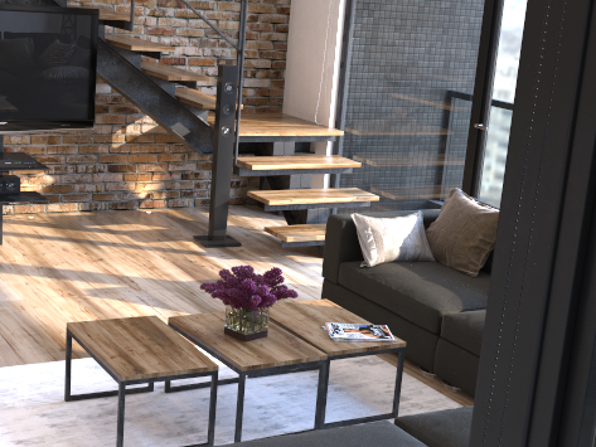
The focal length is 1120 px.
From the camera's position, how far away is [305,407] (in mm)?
4871

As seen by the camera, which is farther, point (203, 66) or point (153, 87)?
point (203, 66)

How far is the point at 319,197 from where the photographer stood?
25.0 ft

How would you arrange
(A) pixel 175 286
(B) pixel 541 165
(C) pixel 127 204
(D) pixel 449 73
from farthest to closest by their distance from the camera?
(C) pixel 127 204 → (D) pixel 449 73 → (A) pixel 175 286 → (B) pixel 541 165

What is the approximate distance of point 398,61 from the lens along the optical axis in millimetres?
7661

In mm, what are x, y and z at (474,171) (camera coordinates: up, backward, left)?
(321, -7020, -1104)

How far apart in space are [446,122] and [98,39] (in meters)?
2.37

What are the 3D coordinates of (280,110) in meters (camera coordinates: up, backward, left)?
(0.89, -8.89, 0.14)

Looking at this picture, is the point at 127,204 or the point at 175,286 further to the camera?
the point at 127,204

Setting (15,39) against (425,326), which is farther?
(15,39)

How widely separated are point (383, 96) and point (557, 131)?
6.62 meters

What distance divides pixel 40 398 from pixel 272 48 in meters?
4.62

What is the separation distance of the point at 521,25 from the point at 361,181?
6.28ft

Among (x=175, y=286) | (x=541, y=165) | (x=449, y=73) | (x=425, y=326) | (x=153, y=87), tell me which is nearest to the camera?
(x=541, y=165)

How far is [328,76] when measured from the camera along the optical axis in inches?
327

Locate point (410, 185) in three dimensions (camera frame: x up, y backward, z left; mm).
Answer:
(255, -7606, -761)

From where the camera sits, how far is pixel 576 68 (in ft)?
4.03

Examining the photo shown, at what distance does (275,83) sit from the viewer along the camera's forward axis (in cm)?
881

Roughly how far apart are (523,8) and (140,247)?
285cm

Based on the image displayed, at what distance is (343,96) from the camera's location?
827 cm

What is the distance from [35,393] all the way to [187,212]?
384 cm

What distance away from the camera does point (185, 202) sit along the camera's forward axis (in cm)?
866

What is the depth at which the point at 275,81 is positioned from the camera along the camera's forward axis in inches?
347
